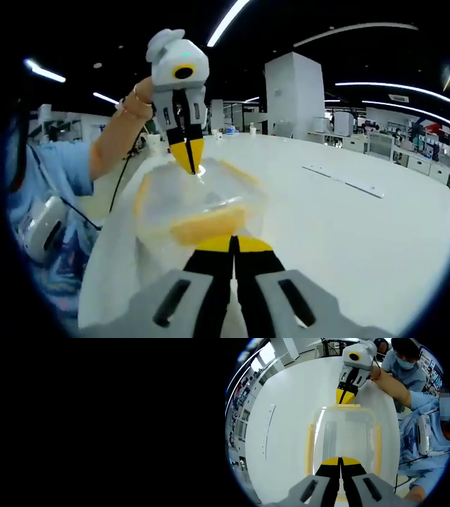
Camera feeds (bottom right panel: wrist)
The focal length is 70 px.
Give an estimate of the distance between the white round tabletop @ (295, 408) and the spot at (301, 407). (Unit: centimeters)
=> 3.0 centimetres.
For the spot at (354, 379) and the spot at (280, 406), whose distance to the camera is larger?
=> The spot at (280, 406).
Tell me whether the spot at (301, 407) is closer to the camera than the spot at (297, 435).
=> No.
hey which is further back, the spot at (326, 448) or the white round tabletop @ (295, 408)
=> The white round tabletop @ (295, 408).
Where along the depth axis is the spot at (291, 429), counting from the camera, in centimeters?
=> 23.0 centimetres.
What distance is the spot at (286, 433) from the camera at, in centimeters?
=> 22.7 centimetres.
